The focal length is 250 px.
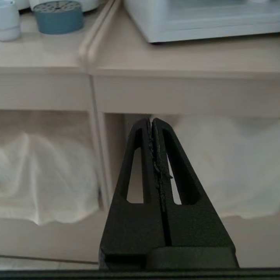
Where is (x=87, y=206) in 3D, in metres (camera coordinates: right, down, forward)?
(-0.163, 0.204, 0.774)

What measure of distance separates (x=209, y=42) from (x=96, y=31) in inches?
9.29

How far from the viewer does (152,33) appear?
1.609ft

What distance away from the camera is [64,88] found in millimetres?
491

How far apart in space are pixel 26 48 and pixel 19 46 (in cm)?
2.3

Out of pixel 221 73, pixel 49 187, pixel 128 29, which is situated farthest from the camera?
pixel 49 187

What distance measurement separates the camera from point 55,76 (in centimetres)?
47.5

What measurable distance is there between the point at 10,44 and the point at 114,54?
24.2 cm

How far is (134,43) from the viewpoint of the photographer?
53.5cm

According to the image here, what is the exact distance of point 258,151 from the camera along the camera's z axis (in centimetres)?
68.8

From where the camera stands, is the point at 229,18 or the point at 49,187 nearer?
the point at 229,18

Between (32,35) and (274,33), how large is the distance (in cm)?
55.6

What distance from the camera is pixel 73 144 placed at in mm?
754

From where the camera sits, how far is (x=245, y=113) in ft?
1.67

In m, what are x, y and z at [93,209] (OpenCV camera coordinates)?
(-0.145, 0.214, 0.775)

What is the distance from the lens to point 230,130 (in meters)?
0.66

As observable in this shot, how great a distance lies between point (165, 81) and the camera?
1.531 ft

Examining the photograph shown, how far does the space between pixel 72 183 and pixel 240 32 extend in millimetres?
598

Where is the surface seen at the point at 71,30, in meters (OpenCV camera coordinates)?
(-0.163, -0.262, 0.597)

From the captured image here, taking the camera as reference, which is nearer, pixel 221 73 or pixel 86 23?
pixel 221 73

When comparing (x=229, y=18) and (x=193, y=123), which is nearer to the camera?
(x=229, y=18)

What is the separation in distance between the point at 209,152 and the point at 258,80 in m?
0.29

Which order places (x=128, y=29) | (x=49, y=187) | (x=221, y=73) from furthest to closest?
(x=49, y=187)
(x=128, y=29)
(x=221, y=73)
